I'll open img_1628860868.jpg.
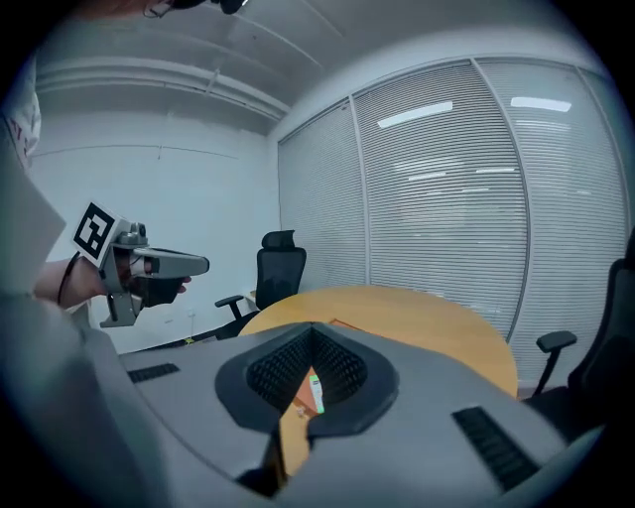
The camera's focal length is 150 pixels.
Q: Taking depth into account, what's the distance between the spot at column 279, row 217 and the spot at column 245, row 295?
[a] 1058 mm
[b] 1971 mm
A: a
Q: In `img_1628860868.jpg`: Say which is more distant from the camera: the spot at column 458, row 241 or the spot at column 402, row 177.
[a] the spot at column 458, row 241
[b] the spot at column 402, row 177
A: b
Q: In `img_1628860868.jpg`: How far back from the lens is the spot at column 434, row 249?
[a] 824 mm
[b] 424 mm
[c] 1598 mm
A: a
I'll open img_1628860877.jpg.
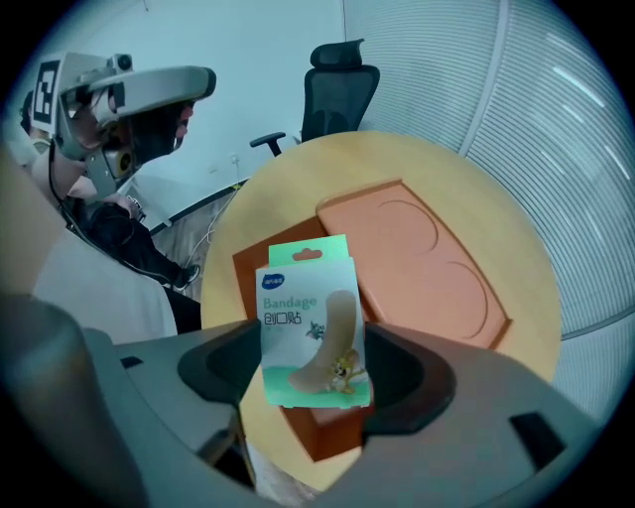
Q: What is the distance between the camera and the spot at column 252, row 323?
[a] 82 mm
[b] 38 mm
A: a
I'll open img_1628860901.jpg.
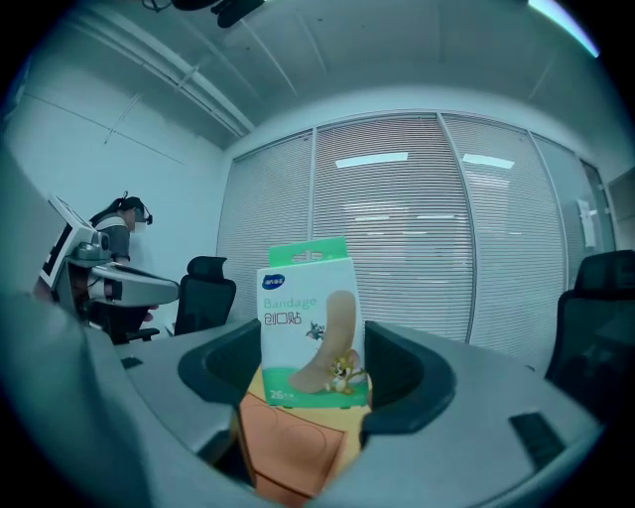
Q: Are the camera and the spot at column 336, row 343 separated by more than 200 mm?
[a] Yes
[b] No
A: b
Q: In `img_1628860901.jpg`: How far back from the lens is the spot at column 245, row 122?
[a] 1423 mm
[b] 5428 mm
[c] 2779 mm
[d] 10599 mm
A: a
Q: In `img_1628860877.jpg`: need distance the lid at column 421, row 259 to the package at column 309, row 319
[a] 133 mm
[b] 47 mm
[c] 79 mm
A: a
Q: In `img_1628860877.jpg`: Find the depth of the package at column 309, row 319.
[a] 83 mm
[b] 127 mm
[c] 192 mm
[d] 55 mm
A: a
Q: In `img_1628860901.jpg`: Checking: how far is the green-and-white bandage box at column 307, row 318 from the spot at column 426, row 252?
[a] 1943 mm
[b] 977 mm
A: b
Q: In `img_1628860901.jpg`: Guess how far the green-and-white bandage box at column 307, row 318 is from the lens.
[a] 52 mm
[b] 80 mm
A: b
